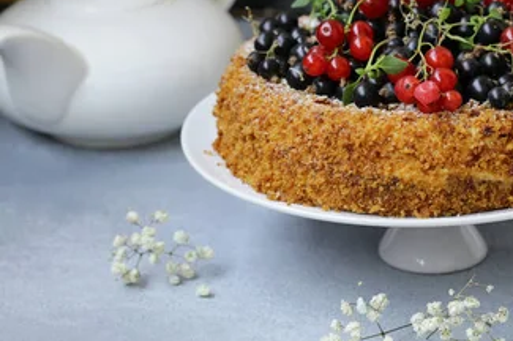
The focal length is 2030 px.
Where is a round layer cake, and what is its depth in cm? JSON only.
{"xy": [433, 142], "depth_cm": 96.5}
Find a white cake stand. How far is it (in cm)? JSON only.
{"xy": [404, 232], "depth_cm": 105.7}
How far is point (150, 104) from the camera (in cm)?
120.0
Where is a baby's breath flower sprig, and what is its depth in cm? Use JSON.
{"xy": [425, 326], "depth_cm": 96.8}
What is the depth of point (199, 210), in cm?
113.6
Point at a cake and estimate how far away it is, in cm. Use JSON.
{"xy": [431, 97], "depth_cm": 96.8}
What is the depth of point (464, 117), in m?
0.971
